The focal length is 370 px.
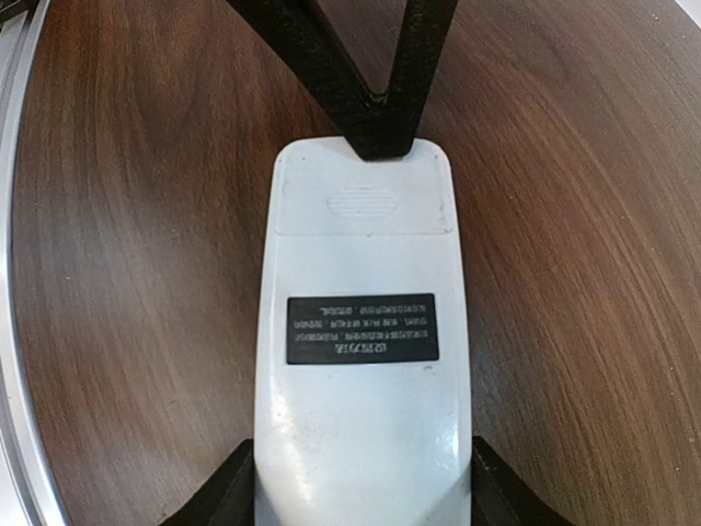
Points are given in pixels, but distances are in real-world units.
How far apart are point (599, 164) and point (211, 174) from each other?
17.0cm

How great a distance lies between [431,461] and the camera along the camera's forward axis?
0.077 m

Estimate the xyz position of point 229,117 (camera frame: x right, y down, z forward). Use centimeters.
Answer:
(-4.8, -5.5, 12.9)

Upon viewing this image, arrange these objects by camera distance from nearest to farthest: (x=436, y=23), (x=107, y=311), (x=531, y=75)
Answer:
(x=436, y=23), (x=107, y=311), (x=531, y=75)

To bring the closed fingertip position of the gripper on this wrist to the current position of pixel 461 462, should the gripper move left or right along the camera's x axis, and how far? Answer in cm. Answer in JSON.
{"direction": "right", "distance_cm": 2.3}

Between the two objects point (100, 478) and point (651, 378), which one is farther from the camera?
point (651, 378)

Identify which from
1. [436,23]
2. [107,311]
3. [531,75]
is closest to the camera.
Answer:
[436,23]

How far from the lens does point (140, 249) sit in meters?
0.110

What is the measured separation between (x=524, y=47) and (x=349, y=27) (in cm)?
9.7

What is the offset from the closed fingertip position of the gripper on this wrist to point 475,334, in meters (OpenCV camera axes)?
(0.037, -0.031, 0.022)

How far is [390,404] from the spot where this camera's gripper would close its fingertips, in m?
0.025

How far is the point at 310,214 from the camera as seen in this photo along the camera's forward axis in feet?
0.322

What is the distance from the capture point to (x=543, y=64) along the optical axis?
16.5 cm

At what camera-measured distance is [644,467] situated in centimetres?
10.5

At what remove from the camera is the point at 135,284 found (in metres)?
0.106

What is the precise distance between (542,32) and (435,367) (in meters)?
0.212

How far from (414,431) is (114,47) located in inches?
8.13

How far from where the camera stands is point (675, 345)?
0.405 feet

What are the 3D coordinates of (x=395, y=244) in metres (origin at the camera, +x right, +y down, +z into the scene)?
(0.010, -0.004, 0.095)

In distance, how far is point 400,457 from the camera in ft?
0.253

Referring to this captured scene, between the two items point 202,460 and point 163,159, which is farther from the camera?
point 163,159

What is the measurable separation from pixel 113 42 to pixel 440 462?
22.3 cm

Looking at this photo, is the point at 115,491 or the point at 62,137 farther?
the point at 62,137

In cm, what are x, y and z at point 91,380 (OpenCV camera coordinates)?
(-8.5, 3.8, 9.4)

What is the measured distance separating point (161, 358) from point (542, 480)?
131 millimetres

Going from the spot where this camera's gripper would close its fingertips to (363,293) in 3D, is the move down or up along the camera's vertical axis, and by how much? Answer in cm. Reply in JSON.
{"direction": "up", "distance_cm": 4.7}

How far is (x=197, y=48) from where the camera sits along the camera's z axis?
0.459ft
